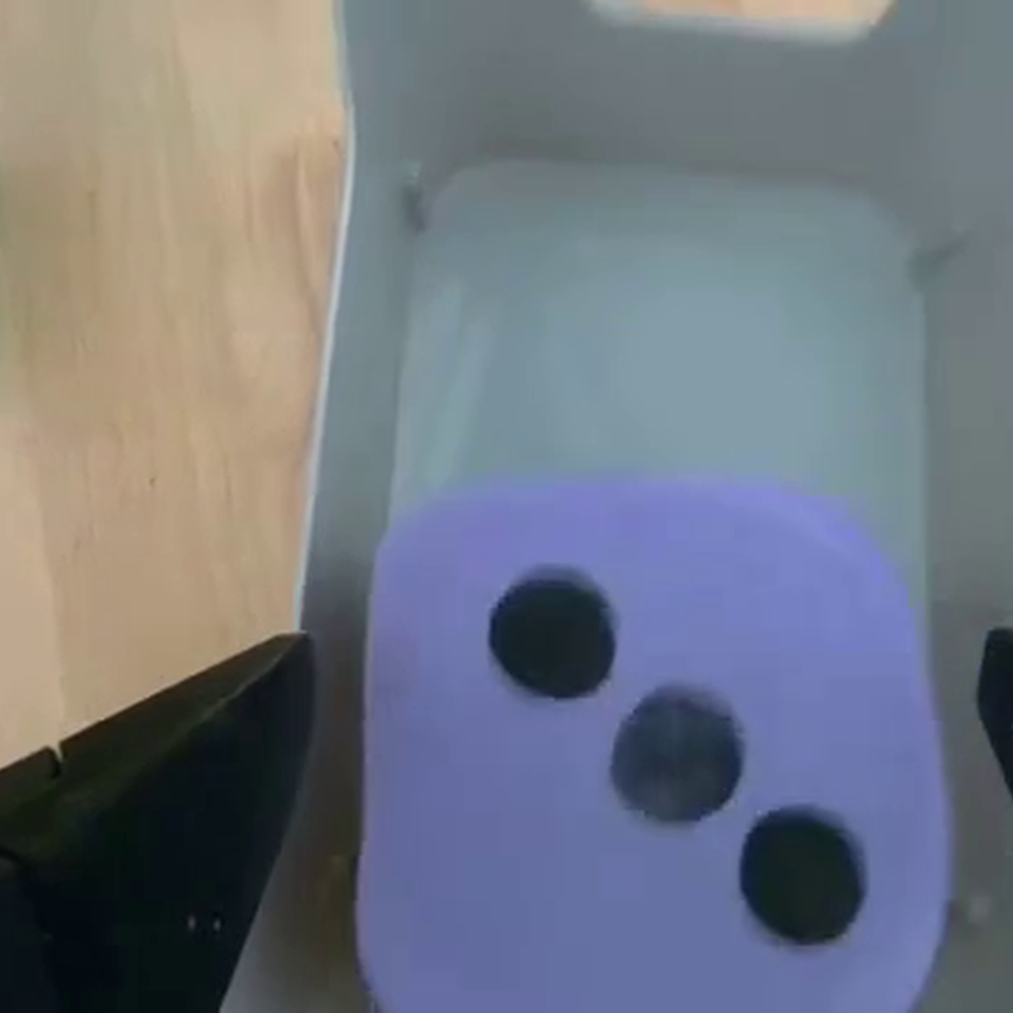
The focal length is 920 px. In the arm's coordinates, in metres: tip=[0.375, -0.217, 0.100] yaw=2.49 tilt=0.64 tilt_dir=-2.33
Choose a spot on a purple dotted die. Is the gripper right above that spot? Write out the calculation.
Purple dotted die: pixel (657, 803)
Where the gripper would land: (626, 677)
Gap right in the image ≈ 0.004 m
Gap up in the image ≈ -0.016 m
Image right, in the arm's axes = (cos(yaw), sin(yaw)) = (cos(2.49), sin(2.49)) = (-0.795, 0.606)
Image up, in the arm's axes = (-sin(yaw), cos(yaw)) = (-0.606, -0.795)
Move = gap right × image right + gap up × image up = 0.004 × (-0.795, 0.606) + (-0.016) × (-0.606, -0.795) = (0.007, 0.015) m
Goal = tip + move = (0.375, -0.217) + (0.007, 0.015) = (0.382, -0.202) m
Length of the move = √(0.007² + 0.015²) = 0.017 m
Lined up (within 0.02 m)? 0.017 < 0.02, so yes
